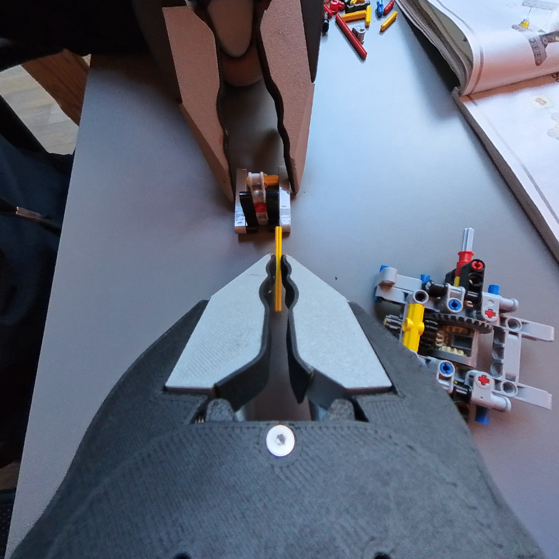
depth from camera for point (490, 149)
17.1 centimeters.
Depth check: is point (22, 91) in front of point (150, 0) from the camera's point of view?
No.
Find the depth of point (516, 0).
18.7 centimeters.
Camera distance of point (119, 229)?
18.5 centimeters.
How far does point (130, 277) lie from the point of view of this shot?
17.2 centimeters.
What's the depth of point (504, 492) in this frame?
11.7 centimeters.
